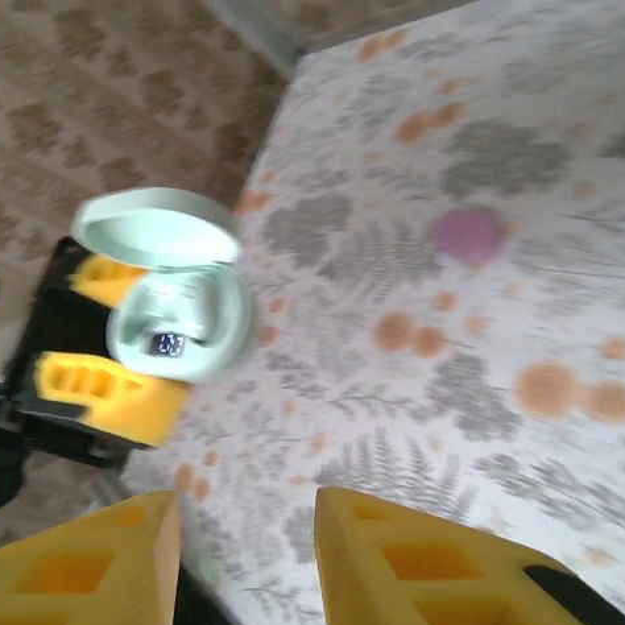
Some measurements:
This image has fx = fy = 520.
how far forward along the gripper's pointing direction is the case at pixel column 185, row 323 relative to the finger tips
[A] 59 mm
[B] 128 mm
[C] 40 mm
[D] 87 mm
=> [D] 87 mm
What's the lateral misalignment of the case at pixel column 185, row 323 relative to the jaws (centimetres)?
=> 1.9 cm to the left.
